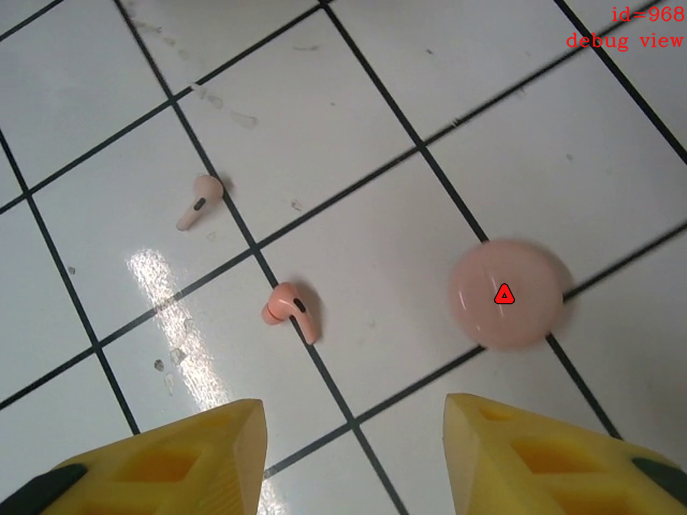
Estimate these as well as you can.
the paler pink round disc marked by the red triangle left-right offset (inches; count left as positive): -2.6
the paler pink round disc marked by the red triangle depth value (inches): 7.2
